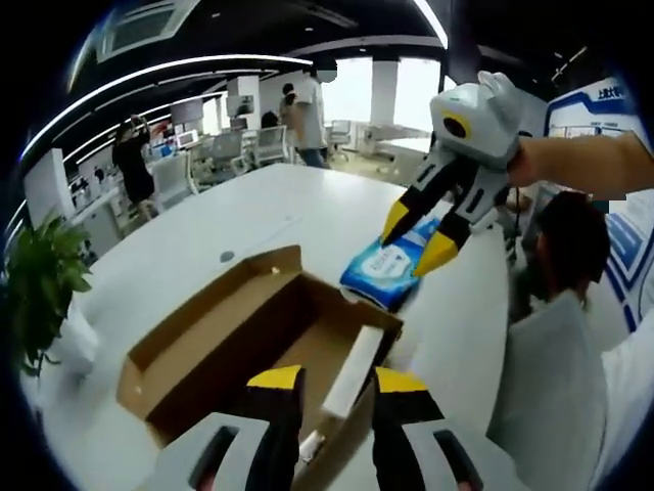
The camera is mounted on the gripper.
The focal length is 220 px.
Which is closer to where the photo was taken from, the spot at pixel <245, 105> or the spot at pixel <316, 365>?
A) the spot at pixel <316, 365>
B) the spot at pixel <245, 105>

A)

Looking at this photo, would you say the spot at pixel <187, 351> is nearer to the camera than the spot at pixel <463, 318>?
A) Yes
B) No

A)

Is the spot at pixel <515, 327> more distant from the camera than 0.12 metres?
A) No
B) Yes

B)

